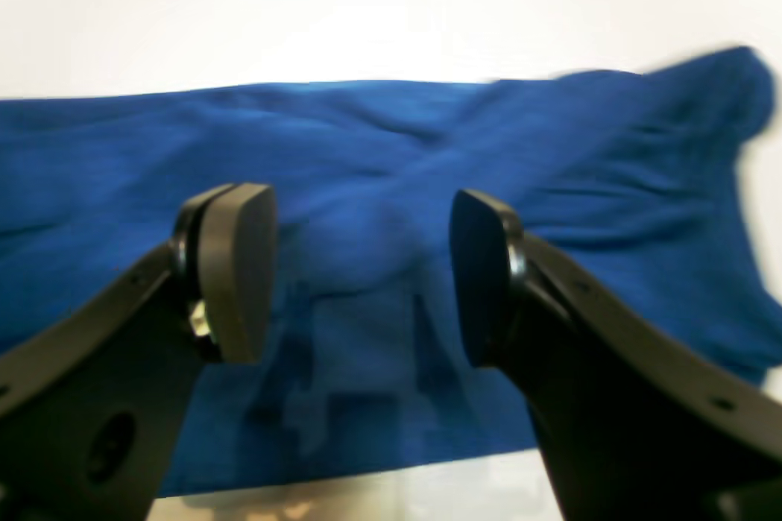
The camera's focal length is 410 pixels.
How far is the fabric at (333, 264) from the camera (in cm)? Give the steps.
Physical span ≈ 20.3 cm
Opposite edges: (321, 83), (349, 474)
Apparent span = √((349 − 321)² + (474 − 83)²) = 392 px
Depth = focal length × physical span ÷ apparent span = 410 × 20.3 ÷ 392 = 21.2 cm
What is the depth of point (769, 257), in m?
0.22
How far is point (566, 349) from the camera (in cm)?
7.0
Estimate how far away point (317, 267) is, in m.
0.21
